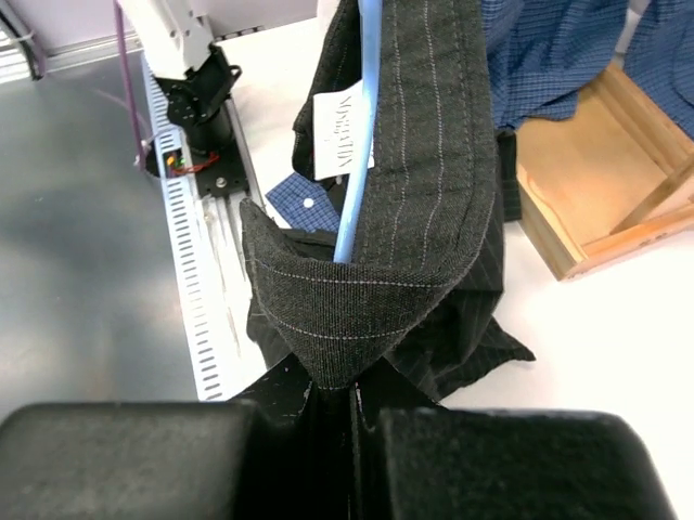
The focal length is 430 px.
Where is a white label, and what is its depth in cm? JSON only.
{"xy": [336, 108], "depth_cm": 14.7}
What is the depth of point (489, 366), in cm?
46.2
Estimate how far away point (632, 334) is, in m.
0.48
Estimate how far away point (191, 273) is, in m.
0.54
